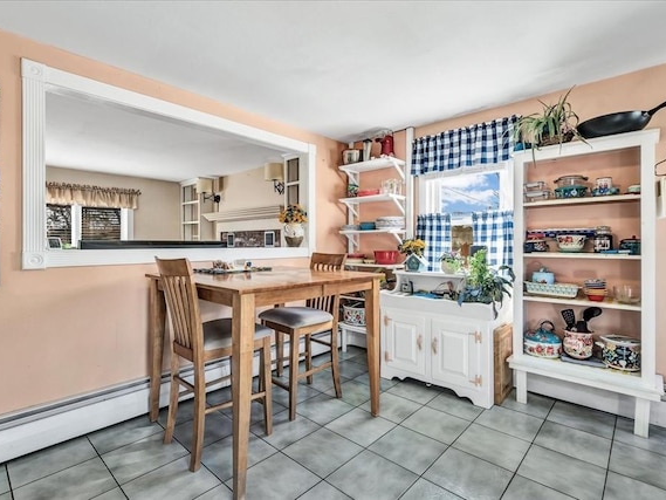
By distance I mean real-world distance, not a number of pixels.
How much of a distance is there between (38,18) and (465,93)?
2622 millimetres

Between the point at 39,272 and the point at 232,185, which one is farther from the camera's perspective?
the point at 232,185

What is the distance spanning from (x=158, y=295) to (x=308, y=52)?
174 centimetres

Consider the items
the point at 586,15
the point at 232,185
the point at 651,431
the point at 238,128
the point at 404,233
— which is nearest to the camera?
the point at 586,15

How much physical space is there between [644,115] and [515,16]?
39.6 inches

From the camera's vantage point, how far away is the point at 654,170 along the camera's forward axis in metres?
2.06

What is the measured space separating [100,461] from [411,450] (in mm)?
1652

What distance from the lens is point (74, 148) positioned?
419 cm

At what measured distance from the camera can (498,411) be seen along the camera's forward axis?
2.37 m

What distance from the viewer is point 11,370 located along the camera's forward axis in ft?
6.18

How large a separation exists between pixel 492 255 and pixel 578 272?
23.8 inches

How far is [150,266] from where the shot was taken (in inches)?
96.3

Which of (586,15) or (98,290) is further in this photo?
(98,290)

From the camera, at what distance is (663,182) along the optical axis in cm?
206

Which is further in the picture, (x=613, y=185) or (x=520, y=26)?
(x=613, y=185)

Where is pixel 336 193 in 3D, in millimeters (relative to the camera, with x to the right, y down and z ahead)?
(38, -616, 3840)

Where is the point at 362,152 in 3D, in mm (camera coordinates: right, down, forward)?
(311, -1035, 3730)

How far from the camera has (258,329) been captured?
6.56 ft

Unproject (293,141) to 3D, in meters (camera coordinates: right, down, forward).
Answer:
(-0.38, -1.04, 3.35)

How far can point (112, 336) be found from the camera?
226cm

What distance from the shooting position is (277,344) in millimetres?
2711

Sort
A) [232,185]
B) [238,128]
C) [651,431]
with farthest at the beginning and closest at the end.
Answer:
[232,185] > [238,128] > [651,431]

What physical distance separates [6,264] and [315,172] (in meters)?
2.48
